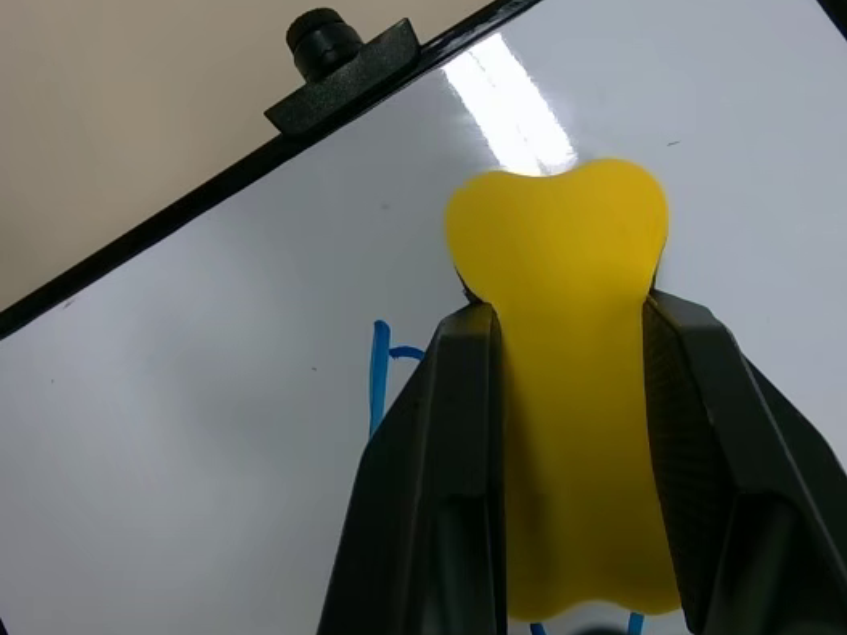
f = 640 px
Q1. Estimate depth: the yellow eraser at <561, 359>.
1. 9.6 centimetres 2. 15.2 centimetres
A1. 1

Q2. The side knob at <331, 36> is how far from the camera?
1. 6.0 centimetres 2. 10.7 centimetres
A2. 2

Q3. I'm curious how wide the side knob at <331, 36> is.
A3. 1.1 centimetres.

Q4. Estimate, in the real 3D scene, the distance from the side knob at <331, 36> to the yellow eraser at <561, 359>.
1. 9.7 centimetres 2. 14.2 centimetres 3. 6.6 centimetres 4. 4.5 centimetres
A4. 3

